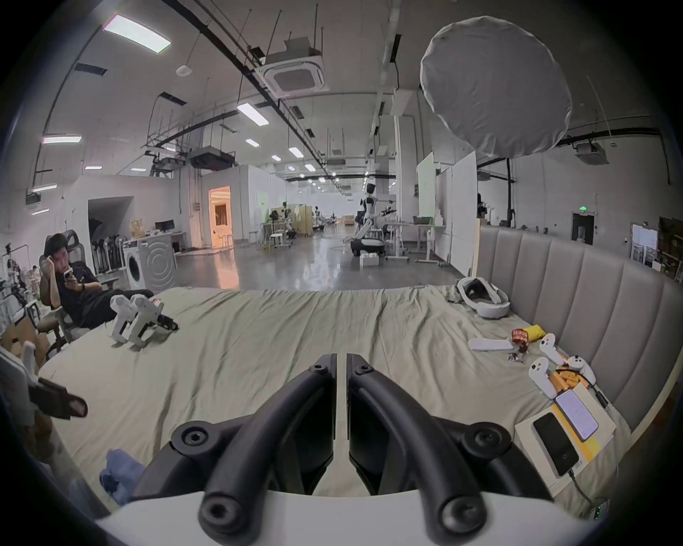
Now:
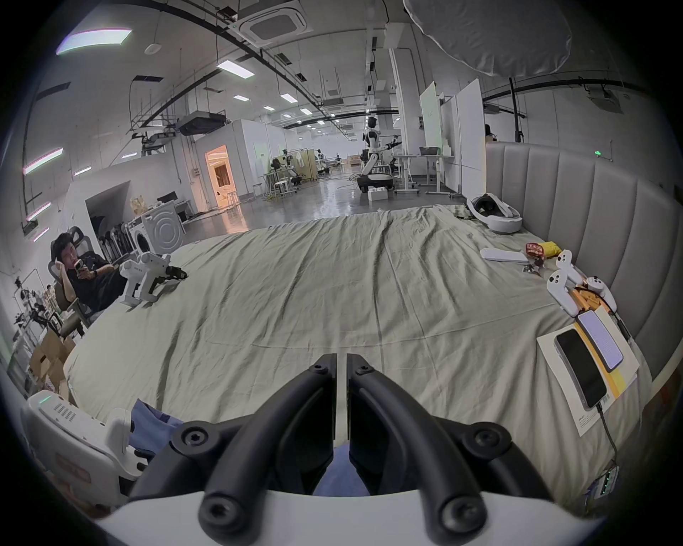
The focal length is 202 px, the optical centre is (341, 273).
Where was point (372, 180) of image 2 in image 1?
[365, 244]
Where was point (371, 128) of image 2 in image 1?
[369, 194]
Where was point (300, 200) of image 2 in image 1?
[292, 255]
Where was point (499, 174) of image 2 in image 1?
[491, 256]
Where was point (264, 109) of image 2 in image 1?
[271, 158]
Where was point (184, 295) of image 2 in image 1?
[176, 352]
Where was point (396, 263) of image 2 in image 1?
[390, 354]
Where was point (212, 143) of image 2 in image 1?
[217, 181]
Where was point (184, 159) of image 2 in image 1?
[188, 190]
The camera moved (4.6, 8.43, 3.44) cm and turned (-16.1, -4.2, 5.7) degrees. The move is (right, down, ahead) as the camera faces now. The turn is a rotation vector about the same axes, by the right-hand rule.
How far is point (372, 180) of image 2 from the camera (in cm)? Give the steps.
Match in image 1: (365, 244)
Lens distortion: too large to triangulate
Estimated depth ≈ 360.5 cm
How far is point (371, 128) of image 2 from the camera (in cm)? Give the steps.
Match in image 1: (369, 194)
Lens distortion: too large to triangulate
Estimated depth ≈ 326.4 cm
